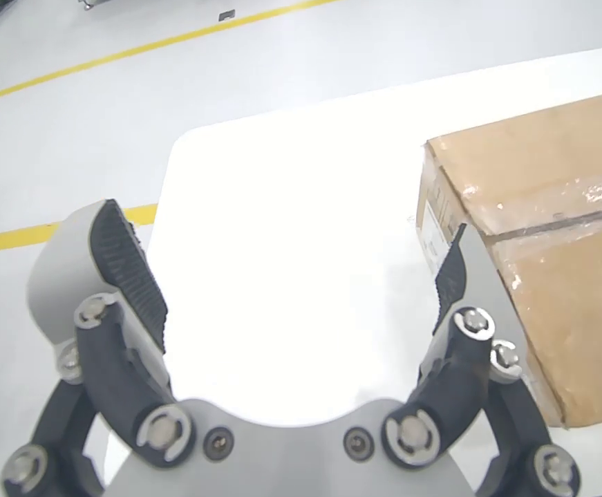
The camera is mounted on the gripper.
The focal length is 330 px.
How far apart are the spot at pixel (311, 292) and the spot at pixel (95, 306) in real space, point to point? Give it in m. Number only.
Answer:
0.363
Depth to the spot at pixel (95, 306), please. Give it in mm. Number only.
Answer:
87
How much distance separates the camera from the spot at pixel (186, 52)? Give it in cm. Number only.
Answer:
194.2
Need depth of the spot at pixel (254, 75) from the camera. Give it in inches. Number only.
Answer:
66.5
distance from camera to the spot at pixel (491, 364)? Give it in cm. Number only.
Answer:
8.5
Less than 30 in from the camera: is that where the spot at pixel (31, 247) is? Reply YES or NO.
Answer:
NO.
